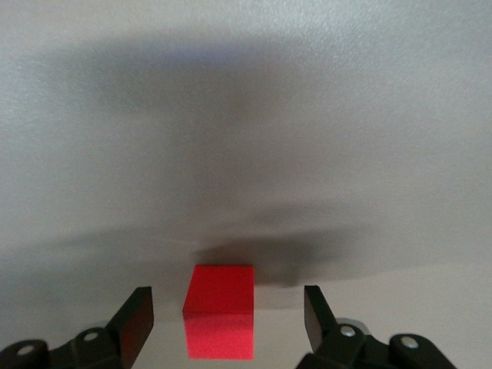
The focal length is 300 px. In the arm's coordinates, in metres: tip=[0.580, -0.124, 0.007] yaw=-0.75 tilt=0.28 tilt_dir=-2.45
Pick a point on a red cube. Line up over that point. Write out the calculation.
Red cube: pixel (220, 321)
Going straight down, the gripper lands at: (228, 294)
Error right in the picture: about -0.002 m
Error up in the picture: about -0.001 m
Picture right, in the arm's axes = (cos(yaw), sin(yaw)) = (cos(-0.75), sin(-0.75)) = (0.732, -0.682)
Picture up, in the arm's axes = (-sin(yaw), cos(yaw)) = (0.682, 0.732)
Move = error right * picture right + error up * picture up = -0.002 * (0.732, -0.682) + (-0.001) * (0.682, 0.732) = (-0.002, 0.001) m
New position = tip + move = (0.580, -0.124) + (-0.002, 0.001) = (0.578, -0.123) m
Distance to move = sqrt((-0.002)^2 + 0.001^2) = 0.002 m
Lined up to begin with (within 0.02 m)? 0.002 < 0.02, so yes
